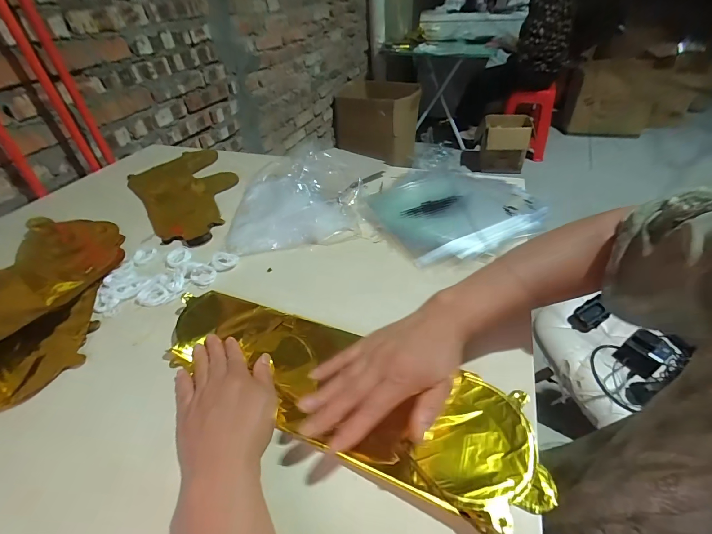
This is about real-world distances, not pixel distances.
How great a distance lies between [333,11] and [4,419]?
2.454m

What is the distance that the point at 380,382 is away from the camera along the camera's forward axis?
0.289m

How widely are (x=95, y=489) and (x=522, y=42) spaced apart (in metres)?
2.636

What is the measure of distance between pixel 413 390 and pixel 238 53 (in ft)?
5.029

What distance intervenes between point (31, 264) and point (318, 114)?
1.720m

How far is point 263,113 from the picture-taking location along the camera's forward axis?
153.4 cm

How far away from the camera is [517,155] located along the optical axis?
232.1 centimetres

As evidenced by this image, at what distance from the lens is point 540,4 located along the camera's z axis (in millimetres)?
2086

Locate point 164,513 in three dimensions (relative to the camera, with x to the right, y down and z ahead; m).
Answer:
(-0.168, 0.216, 0.290)

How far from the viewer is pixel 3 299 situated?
1.585ft

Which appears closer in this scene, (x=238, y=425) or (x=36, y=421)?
(x=238, y=425)

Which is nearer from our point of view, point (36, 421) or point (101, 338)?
point (36, 421)

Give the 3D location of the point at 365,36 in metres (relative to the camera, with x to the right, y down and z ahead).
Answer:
(0.067, -1.681, 2.413)

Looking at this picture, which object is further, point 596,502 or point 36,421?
point 36,421

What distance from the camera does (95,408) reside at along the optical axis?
0.357 meters

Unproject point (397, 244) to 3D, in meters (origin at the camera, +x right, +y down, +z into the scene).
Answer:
(0.066, -0.036, 0.529)

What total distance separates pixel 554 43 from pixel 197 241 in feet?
8.906

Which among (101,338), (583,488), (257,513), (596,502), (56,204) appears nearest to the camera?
(257,513)

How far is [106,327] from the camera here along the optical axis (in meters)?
0.436

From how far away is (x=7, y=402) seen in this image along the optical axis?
0.358 meters

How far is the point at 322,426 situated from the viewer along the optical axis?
0.280 m

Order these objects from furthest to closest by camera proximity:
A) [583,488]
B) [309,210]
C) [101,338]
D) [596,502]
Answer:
[309,210] > [101,338] > [583,488] > [596,502]

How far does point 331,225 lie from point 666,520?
0.483 m
